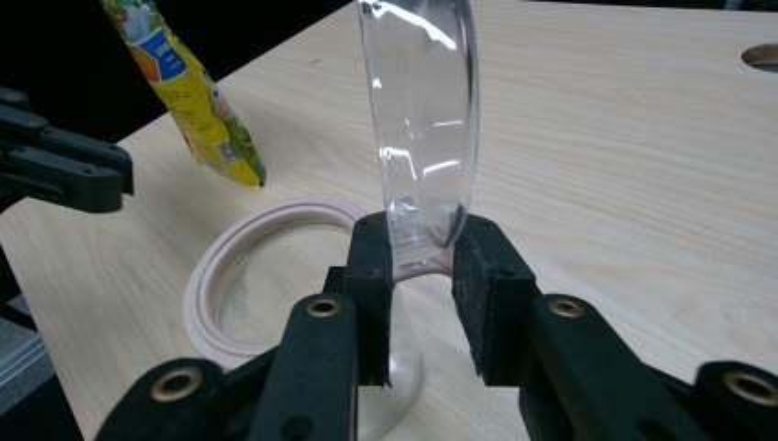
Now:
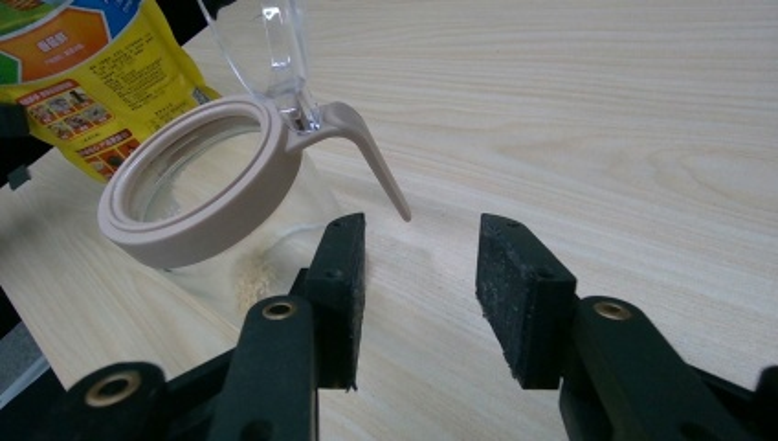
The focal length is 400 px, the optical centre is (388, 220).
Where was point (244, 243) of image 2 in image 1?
hidden
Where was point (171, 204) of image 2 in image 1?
[247, 298]
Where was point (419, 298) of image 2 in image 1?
[476, 422]
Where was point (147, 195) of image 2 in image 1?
[227, 289]
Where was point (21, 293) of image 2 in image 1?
[48, 319]
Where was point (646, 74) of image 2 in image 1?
[718, 211]
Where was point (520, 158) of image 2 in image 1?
[585, 280]
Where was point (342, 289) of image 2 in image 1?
on the gripper
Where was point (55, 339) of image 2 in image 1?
[81, 382]
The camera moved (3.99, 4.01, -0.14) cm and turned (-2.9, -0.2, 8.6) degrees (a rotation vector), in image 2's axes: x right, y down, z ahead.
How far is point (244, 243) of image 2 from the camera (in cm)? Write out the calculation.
In image 1: hidden, so can't triangulate
Estimated depth: about 14.1 cm
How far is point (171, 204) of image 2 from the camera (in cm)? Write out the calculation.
In image 1: (247, 298)
Lens distortion: small
With the camera's turn undone = (247, 298) rotated by (2.9, 0.2, -8.6) degrees = (262, 297)
Parallax in y = 297 - 204 = 93 px
Pixels from centre = 297 - 220 = 77 px
Depth = (focal length * move down - pixels from centre * move ahead) / parallax = (400 * 4.01 - 77 * (-0.14)) / 93 = (1604 - (-10.78)) / 93 = 1614.78 / 93 = 17.4 cm
